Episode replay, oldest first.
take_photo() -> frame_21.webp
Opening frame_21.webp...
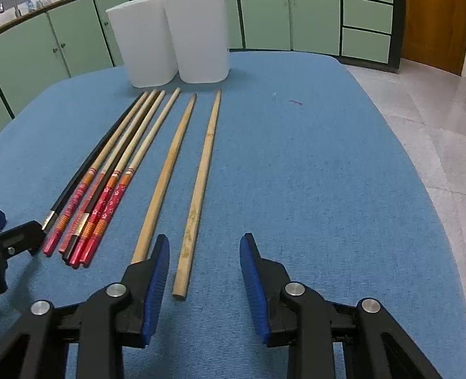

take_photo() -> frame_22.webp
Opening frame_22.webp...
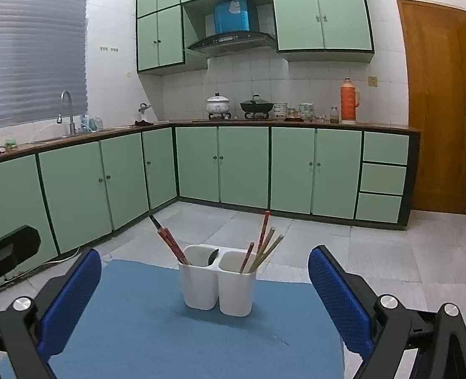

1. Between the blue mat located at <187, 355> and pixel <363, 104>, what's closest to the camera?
The blue mat located at <187, 355>
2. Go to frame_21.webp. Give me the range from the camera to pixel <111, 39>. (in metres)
1.605 metres
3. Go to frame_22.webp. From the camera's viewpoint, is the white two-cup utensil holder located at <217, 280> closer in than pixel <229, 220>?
Yes
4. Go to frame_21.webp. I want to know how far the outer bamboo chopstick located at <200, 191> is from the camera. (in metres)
0.179 metres
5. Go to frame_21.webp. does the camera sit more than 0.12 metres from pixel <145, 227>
Yes
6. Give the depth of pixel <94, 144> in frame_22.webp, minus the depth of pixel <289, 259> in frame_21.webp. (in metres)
1.433 metres
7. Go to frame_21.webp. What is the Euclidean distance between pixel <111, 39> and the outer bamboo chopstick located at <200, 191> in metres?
2.054 metres
